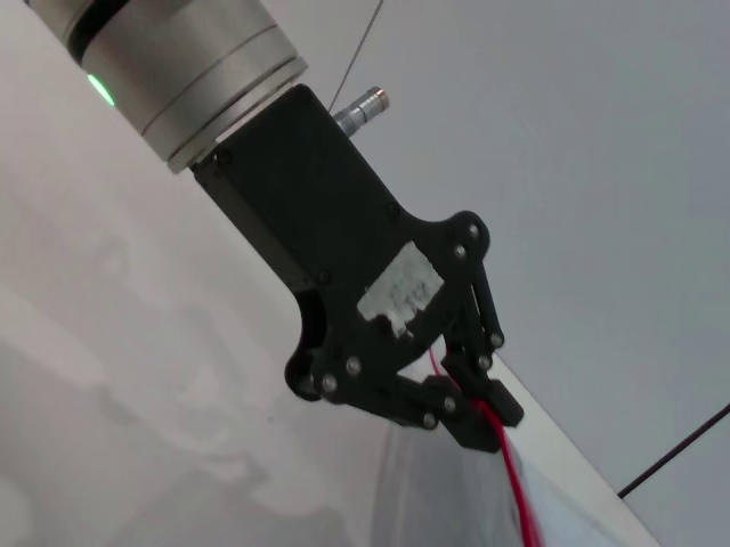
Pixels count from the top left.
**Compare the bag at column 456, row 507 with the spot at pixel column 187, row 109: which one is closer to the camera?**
Going with the spot at pixel column 187, row 109.

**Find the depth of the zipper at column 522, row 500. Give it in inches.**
The camera is 17.3 in from the zipper at column 522, row 500.

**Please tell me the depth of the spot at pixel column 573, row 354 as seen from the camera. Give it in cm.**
About 49.8 cm.

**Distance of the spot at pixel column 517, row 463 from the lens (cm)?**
46.6 cm.

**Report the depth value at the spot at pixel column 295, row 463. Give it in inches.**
The camera is 15.3 in from the spot at pixel column 295, row 463.

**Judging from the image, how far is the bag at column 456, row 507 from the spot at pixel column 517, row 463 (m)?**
Somewhere around 0.068 m.

